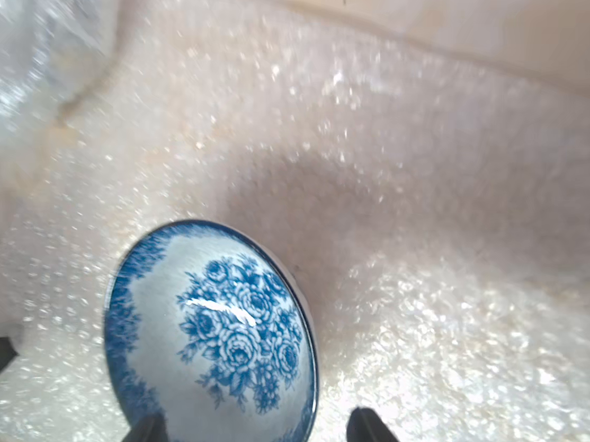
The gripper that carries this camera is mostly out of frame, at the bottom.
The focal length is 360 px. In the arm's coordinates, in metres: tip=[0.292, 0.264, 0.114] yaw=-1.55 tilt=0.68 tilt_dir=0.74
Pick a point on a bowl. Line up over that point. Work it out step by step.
Bowl: pixel (210, 349)
Going straight down, the gripper lands at: (355, 345)
Offset right in the image ~ -0.075 m
Offset up in the image ~ -0.006 m
Image right, in the arm's axes = (cos(yaw), sin(yaw)) = (cos(-1.55), sin(-1.55)) = (0.021, -1.000)
Image up, in the arm's axes = (-sin(yaw), cos(yaw)) = (1.000, 0.021)
Move = offset right * image right + offset up * image up = -0.075 * (0.021, -1.000) + (-0.006) * (1.000, 0.021) = (-0.008, 0.075) m
Goal = tip + move = (0.292, 0.264) + (-0.008, 0.075) = (0.284, 0.339) m
Length of the move = sqrt((-0.008)**2 + 0.075**2) = 0.075 m
Lined up already (within 0.02 m)? 0.075 >= 0.02, so no
